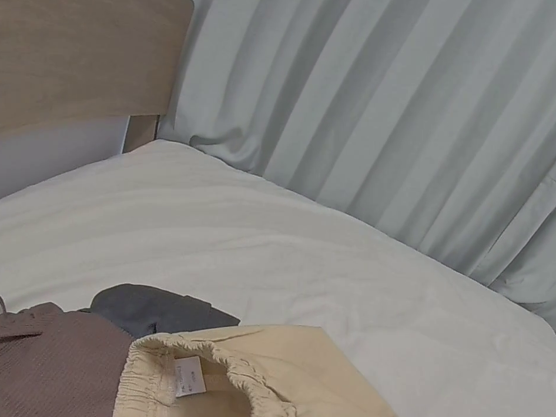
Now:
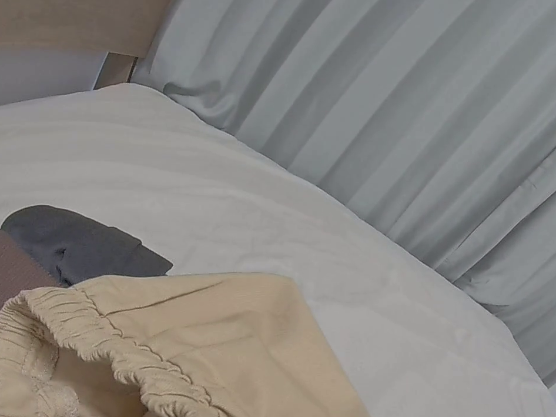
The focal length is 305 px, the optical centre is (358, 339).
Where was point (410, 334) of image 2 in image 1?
[451, 348]
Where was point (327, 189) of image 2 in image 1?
[356, 214]
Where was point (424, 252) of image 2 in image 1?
[457, 260]
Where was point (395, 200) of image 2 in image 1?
[422, 214]
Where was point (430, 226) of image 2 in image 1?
[459, 234]
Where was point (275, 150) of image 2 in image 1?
[301, 184]
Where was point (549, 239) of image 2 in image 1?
out of view
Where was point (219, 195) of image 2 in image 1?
[262, 243]
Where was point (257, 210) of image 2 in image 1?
[297, 250]
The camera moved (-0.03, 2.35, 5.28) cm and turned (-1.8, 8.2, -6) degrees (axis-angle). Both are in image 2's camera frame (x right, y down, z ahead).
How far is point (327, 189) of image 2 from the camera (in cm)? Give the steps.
In image 1: (356, 214)
Lens distortion: too large to triangulate
Depth ≈ 104.8 cm
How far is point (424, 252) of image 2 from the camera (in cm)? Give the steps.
In image 1: (457, 260)
Lens distortion: small
Without the rotation = (457, 260) rotated by (1.8, -8.2, 6) degrees = (419, 261)
Shift in y = 261 − 252 = 9 px, too small to triangulate
Depth ≈ 129.8 cm
